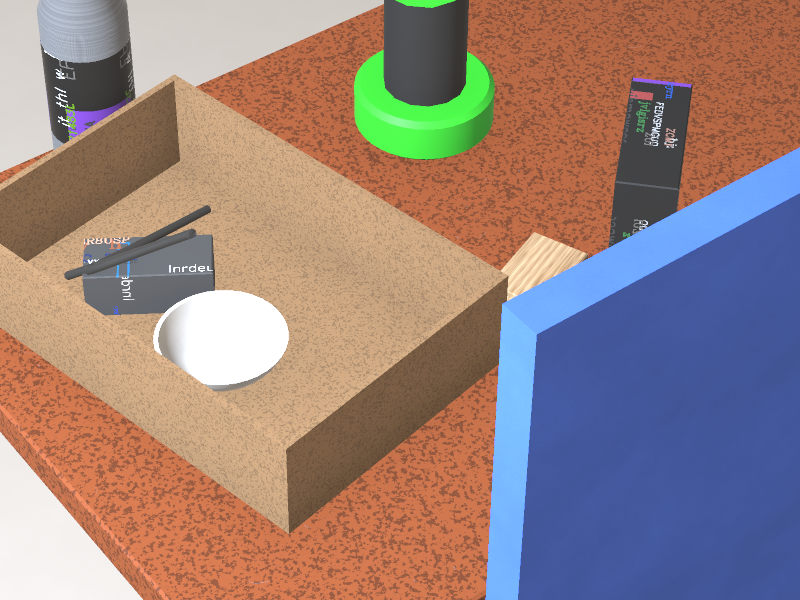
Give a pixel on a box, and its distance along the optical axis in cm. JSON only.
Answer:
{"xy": [148, 276], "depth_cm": 149.5}

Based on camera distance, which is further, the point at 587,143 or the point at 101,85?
the point at 587,143

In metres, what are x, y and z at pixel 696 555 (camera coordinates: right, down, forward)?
(0.131, 0.113, 1.020)

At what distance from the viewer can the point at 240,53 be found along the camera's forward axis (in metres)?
3.191

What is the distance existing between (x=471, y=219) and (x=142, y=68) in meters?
1.642

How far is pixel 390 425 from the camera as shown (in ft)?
4.657

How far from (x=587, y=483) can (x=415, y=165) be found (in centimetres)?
73.5

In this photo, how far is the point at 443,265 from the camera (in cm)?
147.7

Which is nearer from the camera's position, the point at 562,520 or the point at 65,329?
the point at 562,520

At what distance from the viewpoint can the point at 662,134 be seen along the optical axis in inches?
54.63

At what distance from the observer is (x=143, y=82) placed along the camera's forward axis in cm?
314.2

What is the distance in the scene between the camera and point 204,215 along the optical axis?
5.073 feet

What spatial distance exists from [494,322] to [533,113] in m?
0.268

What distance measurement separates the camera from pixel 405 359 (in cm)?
139.3

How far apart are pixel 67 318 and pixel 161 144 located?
0.210 meters

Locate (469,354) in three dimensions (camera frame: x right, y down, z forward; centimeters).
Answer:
(4.4, 3.4, 145.5)

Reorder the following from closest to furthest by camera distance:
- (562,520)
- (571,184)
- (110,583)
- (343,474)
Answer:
(562,520) < (343,474) < (571,184) < (110,583)

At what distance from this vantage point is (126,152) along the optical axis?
1.580 metres
